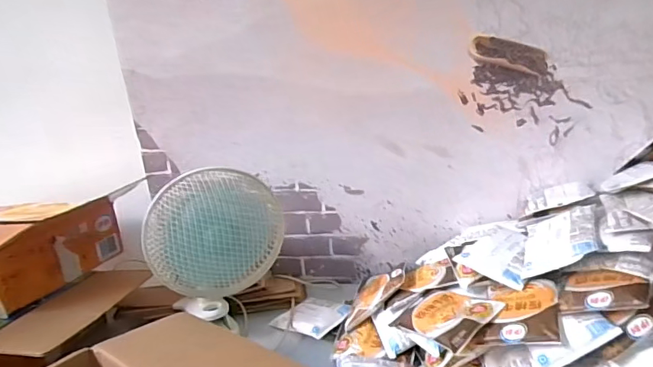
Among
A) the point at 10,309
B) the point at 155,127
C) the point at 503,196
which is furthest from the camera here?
the point at 155,127

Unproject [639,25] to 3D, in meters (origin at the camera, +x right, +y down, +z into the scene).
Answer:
(0.477, -0.241, 0.714)

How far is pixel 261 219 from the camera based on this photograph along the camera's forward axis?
2.413 feet

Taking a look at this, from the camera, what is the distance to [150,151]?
0.956 metres

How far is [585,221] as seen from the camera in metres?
0.626

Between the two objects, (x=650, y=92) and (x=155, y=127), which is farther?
(x=155, y=127)

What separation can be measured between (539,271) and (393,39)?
1.433ft

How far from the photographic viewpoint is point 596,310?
540 millimetres

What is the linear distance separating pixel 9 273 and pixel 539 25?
2.987 ft

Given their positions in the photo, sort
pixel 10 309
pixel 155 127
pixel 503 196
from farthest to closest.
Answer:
1. pixel 155 127
2. pixel 503 196
3. pixel 10 309

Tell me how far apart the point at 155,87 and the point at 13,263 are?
0.386m

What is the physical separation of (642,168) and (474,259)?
10.10 inches

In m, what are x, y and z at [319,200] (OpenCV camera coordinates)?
(-0.013, 0.034, 0.924)

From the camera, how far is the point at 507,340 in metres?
0.565

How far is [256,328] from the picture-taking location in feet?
2.716

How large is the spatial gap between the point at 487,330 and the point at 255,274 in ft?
1.298

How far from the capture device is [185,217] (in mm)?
674

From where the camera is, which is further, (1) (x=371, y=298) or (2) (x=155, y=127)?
(2) (x=155, y=127)

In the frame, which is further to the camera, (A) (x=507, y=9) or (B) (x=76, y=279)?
(B) (x=76, y=279)

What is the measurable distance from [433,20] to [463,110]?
159 millimetres

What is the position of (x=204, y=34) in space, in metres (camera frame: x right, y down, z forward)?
(-0.220, -0.269, 0.846)

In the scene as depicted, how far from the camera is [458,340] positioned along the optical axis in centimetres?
57.2

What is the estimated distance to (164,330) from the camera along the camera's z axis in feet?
2.075
